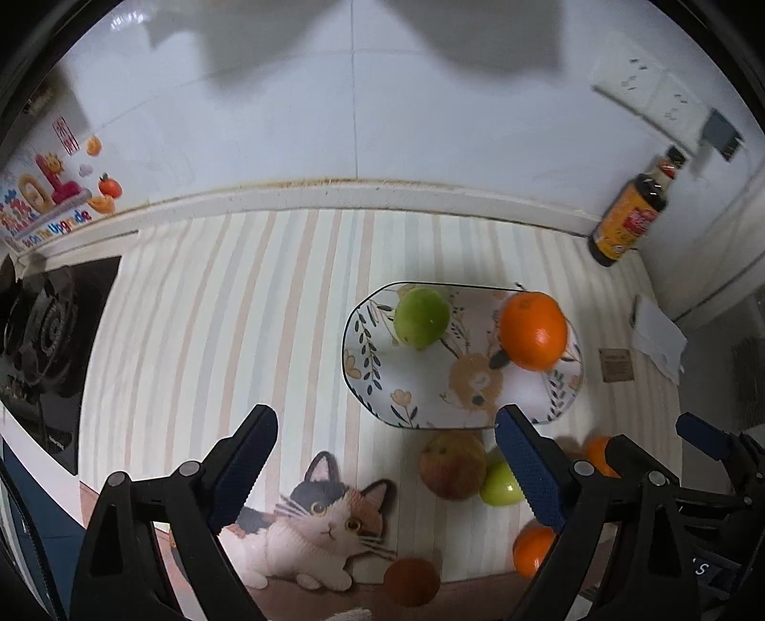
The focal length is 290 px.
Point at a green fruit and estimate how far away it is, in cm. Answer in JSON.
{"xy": [421, 316], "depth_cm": 27.1}
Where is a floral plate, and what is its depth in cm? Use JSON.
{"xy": [363, 377], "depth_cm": 28.6}
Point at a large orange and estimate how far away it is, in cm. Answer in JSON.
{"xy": [533, 330], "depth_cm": 25.6}
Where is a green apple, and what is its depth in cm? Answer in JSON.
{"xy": [499, 485], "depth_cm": 22.3}
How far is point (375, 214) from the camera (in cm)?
39.1
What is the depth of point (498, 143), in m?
0.288
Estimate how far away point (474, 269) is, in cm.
36.2
